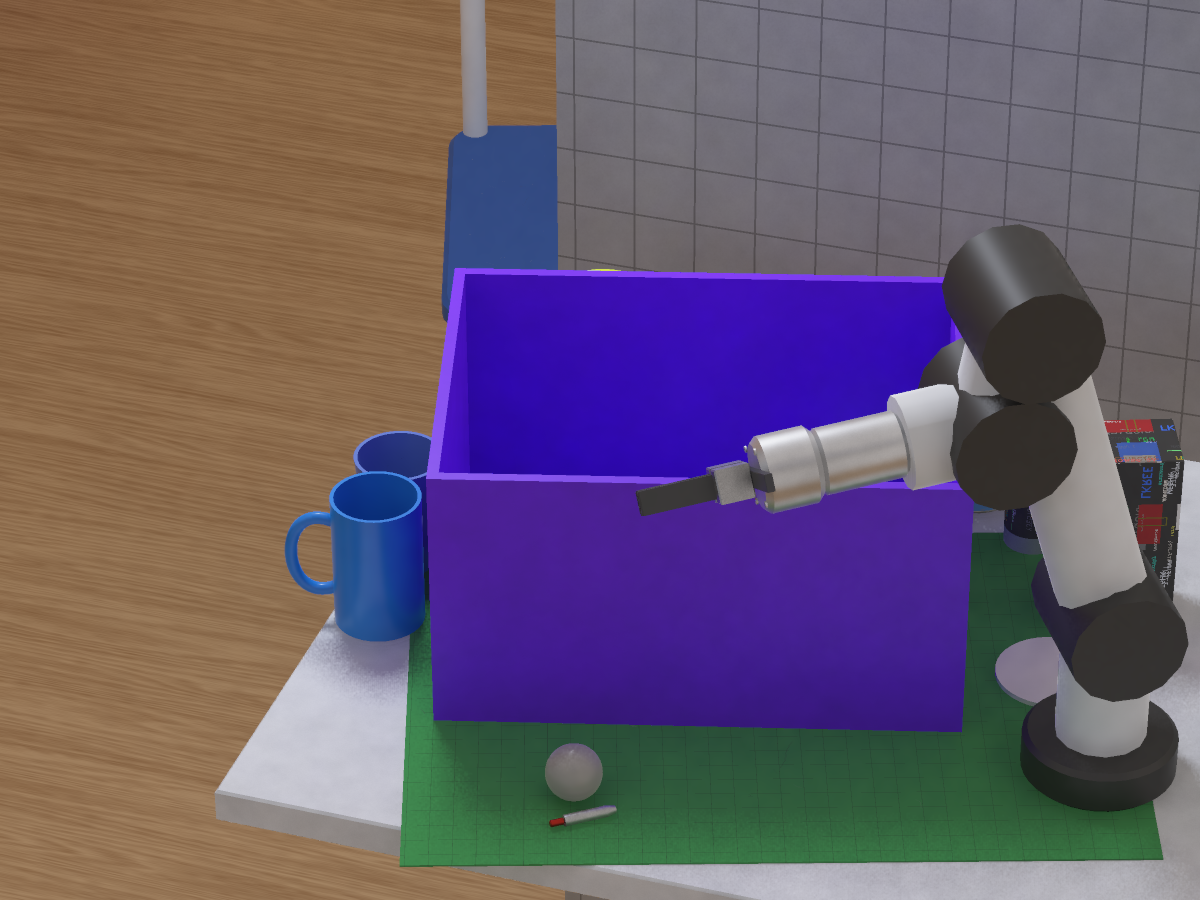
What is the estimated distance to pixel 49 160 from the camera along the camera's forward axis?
5912 millimetres

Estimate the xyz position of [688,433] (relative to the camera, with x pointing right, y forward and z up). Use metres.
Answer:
(0.071, 3.523, 0.013)

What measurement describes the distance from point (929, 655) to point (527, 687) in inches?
11.95

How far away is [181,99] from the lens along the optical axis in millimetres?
6053

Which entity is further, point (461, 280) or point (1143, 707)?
point (461, 280)

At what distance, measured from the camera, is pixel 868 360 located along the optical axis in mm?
3478

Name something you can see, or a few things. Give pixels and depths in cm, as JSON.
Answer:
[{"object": "plug", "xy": [584, 816], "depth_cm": 321.7}]

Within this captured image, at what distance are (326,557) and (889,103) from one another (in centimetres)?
155.7

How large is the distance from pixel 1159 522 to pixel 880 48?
55.7 cm

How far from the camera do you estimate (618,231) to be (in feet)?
12.768

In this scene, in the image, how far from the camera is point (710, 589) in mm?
3250

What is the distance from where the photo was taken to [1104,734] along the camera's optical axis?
10.554ft

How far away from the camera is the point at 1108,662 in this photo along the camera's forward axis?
3.161 metres

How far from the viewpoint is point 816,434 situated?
305.6cm

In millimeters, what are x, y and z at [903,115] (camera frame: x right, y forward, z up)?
(259, 3737, 285)

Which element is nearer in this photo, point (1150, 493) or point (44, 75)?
point (1150, 493)

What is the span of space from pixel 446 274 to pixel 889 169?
1.084m
